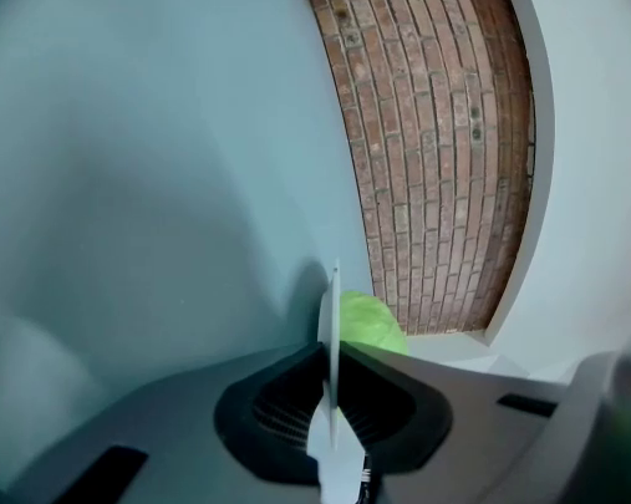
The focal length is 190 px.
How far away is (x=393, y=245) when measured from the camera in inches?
27.78

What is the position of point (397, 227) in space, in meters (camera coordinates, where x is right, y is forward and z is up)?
(0.308, 0.663, 0.095)

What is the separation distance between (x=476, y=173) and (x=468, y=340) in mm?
904

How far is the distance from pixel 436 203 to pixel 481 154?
0.754 ft

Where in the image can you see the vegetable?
(371,321)

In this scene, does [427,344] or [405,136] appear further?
[427,344]

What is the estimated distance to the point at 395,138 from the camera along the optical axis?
1.664 ft

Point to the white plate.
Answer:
(334, 310)

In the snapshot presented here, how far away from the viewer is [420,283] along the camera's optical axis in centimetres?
76.9

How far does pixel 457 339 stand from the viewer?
0.85 m

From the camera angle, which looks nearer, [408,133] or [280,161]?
[280,161]

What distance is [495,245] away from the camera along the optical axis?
0.58m

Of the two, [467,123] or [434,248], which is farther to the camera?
[434,248]

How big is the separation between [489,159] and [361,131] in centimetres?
44.8

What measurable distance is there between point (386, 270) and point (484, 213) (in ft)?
1.50

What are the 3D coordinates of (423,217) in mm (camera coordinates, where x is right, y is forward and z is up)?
(394, 616, 129)

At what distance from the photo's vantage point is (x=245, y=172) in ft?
0.35

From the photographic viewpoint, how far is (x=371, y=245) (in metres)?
0.73

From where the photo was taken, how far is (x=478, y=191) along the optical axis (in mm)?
508
